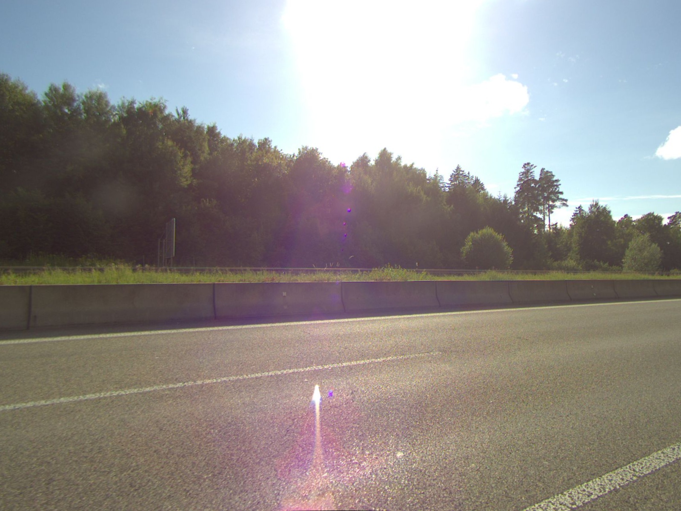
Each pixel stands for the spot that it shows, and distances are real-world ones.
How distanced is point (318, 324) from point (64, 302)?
511 cm

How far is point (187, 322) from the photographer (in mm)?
8997

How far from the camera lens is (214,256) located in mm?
40606

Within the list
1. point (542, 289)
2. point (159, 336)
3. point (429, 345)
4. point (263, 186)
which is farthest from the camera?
point (263, 186)

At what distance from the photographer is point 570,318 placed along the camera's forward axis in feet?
34.9

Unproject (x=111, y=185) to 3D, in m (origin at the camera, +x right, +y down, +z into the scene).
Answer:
(-21.27, -6.25, 39.04)

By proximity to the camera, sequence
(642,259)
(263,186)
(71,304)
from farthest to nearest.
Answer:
(642,259) > (263,186) > (71,304)

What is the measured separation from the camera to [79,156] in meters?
41.2

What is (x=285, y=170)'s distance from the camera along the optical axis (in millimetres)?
52396

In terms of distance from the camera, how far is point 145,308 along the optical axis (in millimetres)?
9105

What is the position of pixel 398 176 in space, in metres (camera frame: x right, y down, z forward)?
(8.18, -10.87, 59.68)

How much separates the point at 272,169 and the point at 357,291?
4149 centimetres

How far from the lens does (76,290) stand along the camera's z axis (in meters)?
8.51

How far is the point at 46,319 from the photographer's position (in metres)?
8.12

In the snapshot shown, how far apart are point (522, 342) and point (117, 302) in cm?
816

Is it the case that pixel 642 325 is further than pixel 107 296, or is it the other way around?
pixel 642 325

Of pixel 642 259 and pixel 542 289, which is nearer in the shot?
pixel 542 289

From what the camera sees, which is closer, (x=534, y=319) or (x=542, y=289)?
(x=534, y=319)

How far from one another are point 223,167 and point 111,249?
67.2ft

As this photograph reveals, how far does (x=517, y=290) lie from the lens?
15.5 metres

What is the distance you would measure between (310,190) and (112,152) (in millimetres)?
25476

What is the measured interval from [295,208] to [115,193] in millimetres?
19916

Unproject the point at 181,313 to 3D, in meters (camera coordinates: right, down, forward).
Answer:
(-3.56, 1.25, 9.38)
